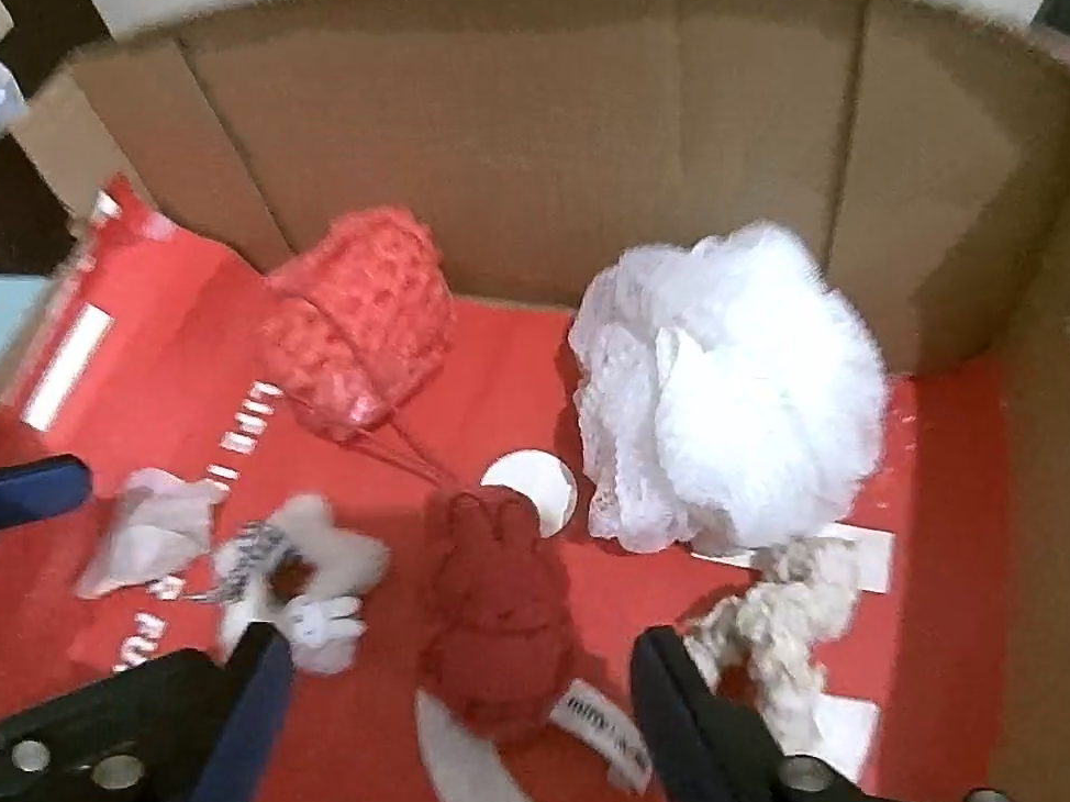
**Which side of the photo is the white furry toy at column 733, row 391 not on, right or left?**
left

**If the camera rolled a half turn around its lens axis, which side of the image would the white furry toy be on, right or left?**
left

